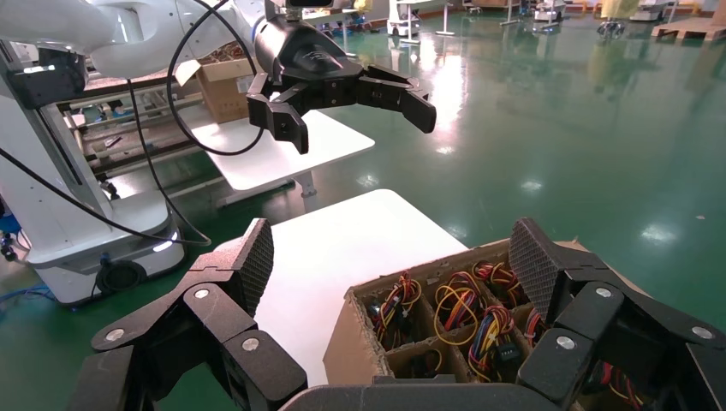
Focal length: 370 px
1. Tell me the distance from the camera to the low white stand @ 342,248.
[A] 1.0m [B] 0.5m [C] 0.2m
[A]
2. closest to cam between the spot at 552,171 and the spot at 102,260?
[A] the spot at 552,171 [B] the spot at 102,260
[B]
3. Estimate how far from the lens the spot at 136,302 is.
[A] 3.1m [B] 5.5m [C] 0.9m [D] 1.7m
[D]
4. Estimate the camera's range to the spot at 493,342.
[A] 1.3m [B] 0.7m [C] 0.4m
[C]
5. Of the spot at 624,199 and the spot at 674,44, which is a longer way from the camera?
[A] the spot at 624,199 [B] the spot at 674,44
[B]
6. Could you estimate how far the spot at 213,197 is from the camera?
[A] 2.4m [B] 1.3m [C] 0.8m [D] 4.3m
[A]
